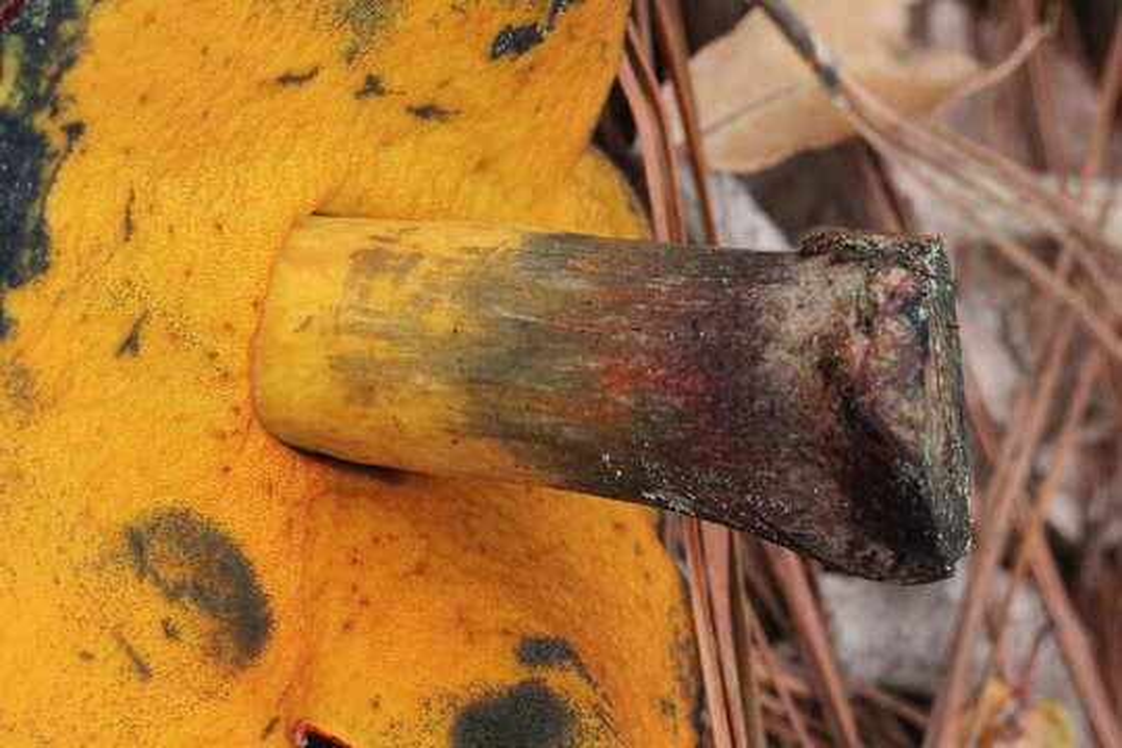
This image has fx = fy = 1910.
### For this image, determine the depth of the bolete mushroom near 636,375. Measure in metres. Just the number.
0.17

